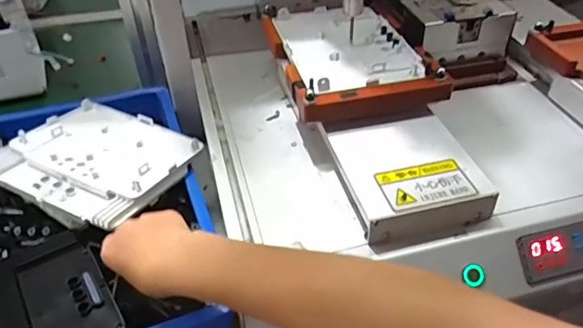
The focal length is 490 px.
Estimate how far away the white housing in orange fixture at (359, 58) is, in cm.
55.7
